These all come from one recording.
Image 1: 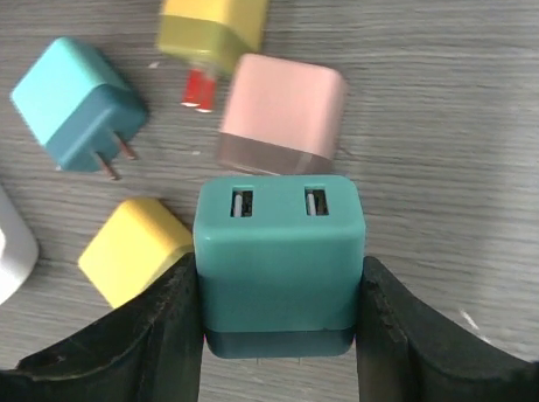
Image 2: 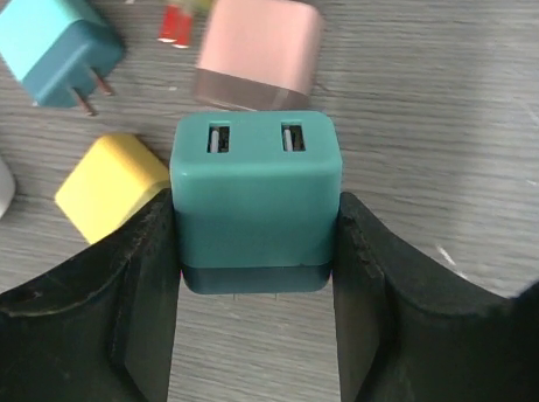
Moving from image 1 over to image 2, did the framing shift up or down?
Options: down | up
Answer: down
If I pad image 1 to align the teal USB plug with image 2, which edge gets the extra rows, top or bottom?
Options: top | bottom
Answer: bottom
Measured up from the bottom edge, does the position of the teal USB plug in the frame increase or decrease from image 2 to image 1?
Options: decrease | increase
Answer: decrease
